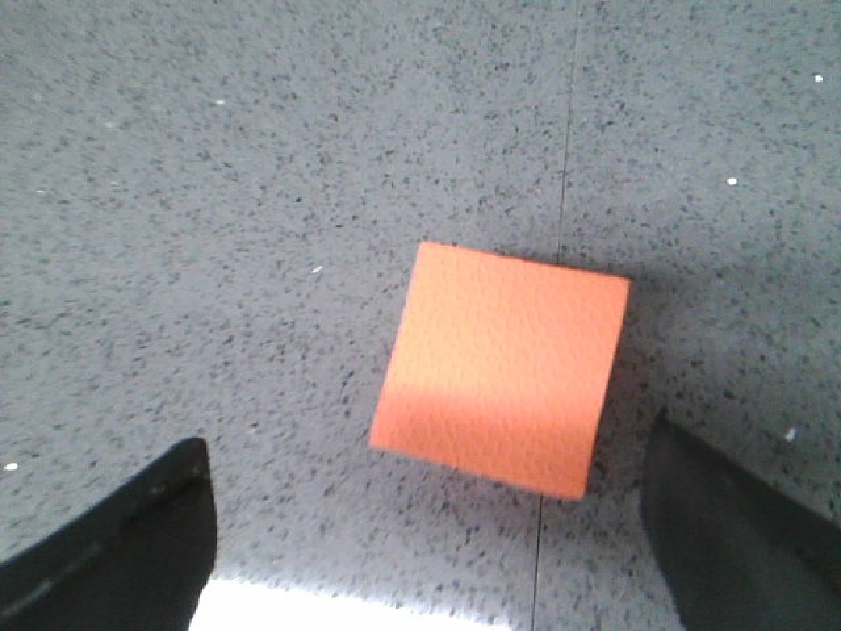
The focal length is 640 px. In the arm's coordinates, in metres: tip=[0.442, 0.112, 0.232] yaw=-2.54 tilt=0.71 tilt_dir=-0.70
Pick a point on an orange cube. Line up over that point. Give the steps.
Orange cube: pixel (494, 388)
Going straight down, the gripper lands at: (501, 494)
Gap right in the picture ≈ 0.007 m
Gap up in the picture ≈ 0.024 m
Picture right, in the arm's axes = (cos(yaw), sin(yaw)) = (cos(-2.54), sin(-2.54)) = (-0.824, -0.566)
Picture up, in the arm's axes = (-sin(yaw), cos(yaw)) = (0.566, -0.824)
Move = gap right × picture right + gap up × picture up = 0.007 × (-0.824, -0.566) + 0.024 × (0.566, -0.824) = (0.008, -0.024) m
Goal = tip + move = (0.442, 0.112) + (0.008, -0.024) = (0.450, 0.088) m
Length of the move = √(0.008² + (-0.024)²) = 0.025 m
Lined up already (within 0.02 m)? 0.025 ≥ 0.02, so no
